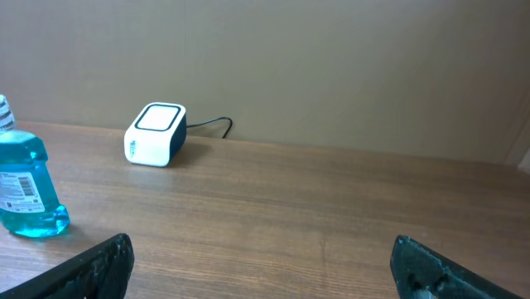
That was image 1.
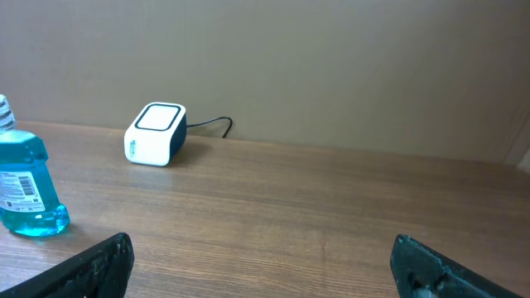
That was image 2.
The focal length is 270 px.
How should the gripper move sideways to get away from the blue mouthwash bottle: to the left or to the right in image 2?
right
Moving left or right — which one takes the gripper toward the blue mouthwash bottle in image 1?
left
